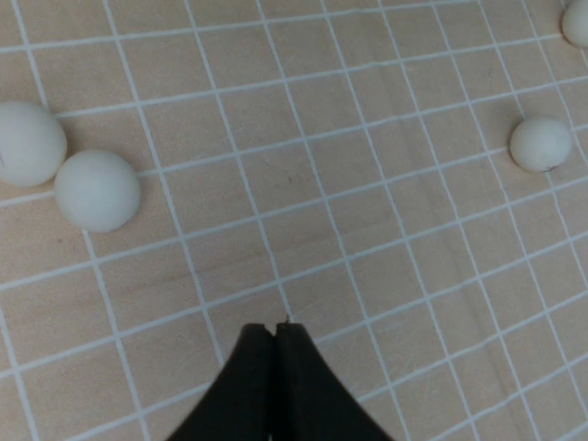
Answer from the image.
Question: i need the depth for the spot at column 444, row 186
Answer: about 385 mm

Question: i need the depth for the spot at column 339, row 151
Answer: about 354 mm

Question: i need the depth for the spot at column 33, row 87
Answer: about 281 mm

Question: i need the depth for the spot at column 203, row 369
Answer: about 287 mm

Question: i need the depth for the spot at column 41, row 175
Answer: about 251 mm

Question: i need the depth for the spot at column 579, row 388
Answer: about 398 mm

